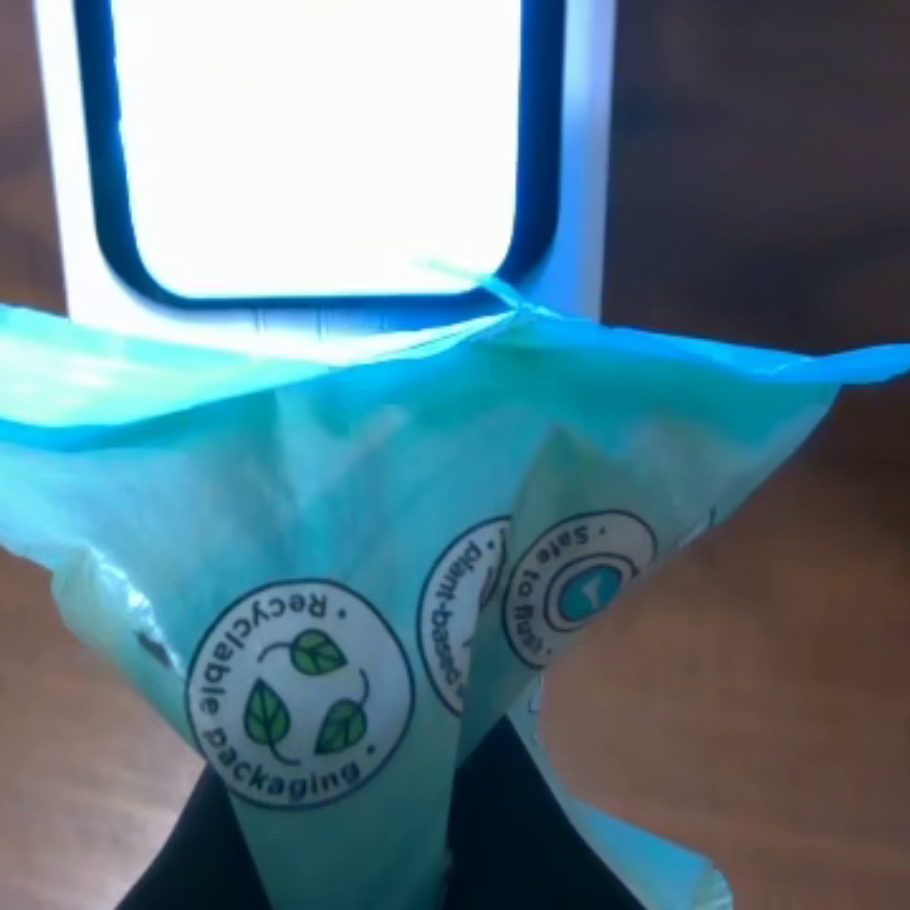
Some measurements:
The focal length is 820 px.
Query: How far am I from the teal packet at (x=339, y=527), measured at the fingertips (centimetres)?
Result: 4.5 centimetres
